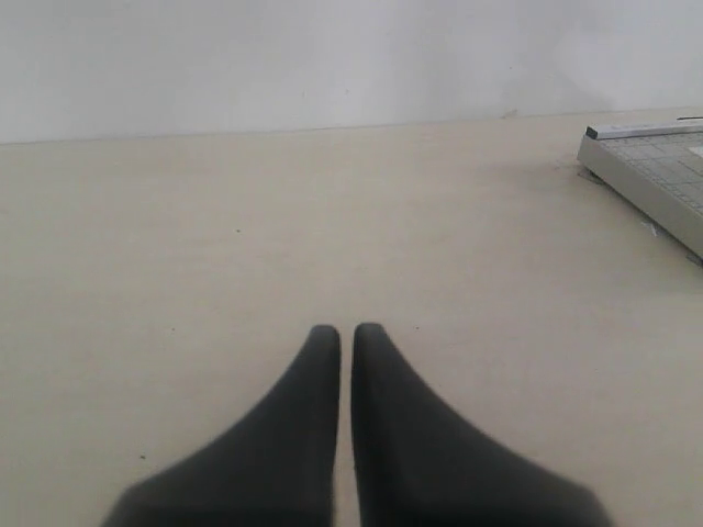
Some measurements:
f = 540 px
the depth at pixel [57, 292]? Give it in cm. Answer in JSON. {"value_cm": 39.3}
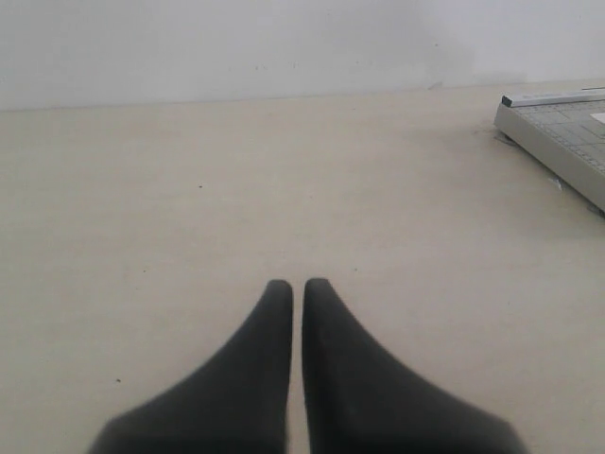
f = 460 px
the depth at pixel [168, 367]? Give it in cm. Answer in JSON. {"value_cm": 29.1}
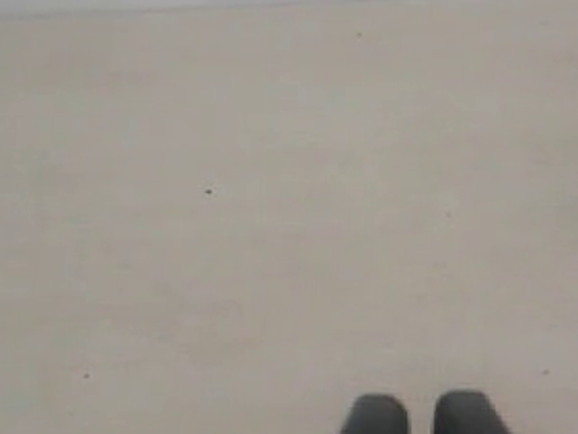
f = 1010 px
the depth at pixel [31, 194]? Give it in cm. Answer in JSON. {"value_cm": 47.8}
